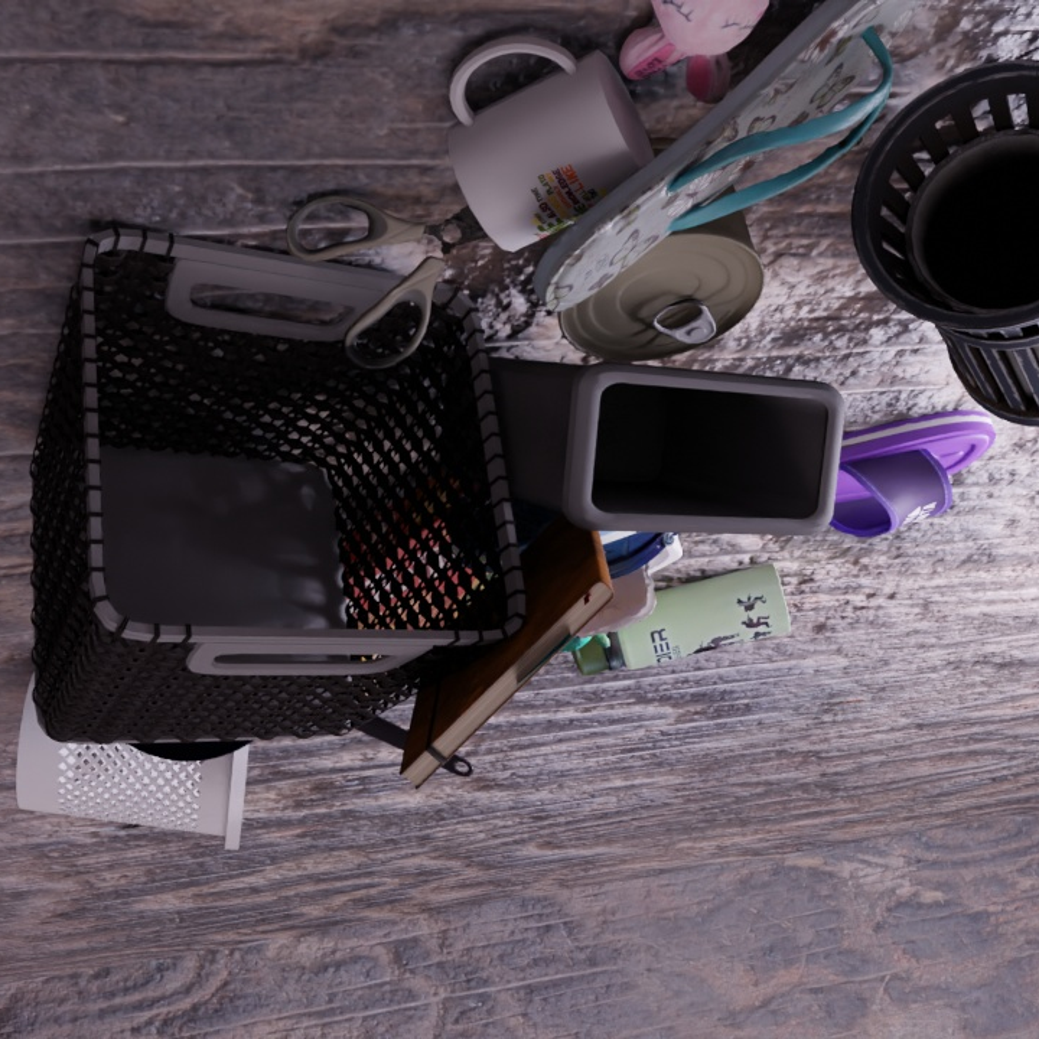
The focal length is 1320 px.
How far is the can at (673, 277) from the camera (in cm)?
81.3
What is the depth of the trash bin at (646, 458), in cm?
88.3
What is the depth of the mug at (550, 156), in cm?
70.5
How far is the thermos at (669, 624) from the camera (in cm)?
140.3
